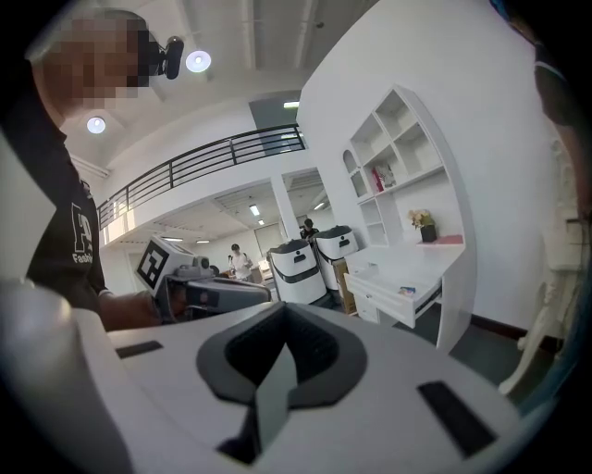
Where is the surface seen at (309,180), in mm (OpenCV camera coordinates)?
(508, -1554, 3755)

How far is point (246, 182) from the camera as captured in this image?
249.6cm

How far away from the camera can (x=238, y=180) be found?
2477 mm

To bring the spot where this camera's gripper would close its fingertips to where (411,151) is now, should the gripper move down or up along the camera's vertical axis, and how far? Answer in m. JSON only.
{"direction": "up", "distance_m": 0.730}

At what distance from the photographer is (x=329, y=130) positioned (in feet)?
5.889

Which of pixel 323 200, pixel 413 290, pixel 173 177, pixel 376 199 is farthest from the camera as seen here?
pixel 323 200

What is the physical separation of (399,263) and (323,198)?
4.398 metres

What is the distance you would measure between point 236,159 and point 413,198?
3.093 meters

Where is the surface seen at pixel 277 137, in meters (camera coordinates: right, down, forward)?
(-0.333, -2.323, 2.884)

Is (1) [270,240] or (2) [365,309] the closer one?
(2) [365,309]

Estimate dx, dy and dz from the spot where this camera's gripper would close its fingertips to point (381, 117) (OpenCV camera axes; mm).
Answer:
(726, -1004, 692)

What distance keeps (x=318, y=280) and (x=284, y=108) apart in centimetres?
449.6

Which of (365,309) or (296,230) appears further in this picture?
(296,230)

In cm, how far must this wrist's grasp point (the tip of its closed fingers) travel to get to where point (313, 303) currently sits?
188.2

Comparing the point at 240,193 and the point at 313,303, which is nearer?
the point at 313,303

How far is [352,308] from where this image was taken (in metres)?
1.539

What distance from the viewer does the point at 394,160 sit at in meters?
1.054

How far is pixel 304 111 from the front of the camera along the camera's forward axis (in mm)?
2240

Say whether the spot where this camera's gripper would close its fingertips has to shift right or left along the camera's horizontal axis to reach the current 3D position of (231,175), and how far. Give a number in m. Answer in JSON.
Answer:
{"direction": "left", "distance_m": 1.141}

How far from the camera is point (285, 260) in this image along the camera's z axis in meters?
1.728

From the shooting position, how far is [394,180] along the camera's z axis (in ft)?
3.706

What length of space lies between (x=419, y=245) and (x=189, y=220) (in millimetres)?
4996

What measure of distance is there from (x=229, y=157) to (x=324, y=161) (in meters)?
1.977

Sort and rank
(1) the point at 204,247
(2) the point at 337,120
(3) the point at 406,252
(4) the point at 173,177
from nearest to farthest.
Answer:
(3) the point at 406,252
(2) the point at 337,120
(4) the point at 173,177
(1) the point at 204,247

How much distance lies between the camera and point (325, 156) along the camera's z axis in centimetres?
223.2

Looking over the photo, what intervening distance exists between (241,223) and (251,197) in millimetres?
2118

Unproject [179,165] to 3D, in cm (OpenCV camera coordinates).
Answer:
(-252.1, -161.4, 247.9)
